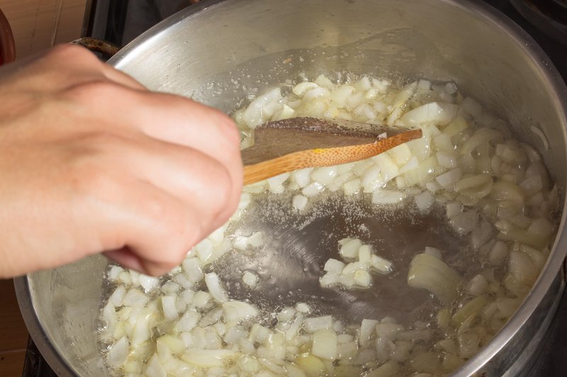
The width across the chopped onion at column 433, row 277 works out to 0.015 metres.
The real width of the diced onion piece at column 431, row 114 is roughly 0.011 metres.
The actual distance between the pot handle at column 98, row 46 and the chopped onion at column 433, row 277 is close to 0.203 metres.
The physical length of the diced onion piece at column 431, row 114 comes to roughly 0.030 metres.
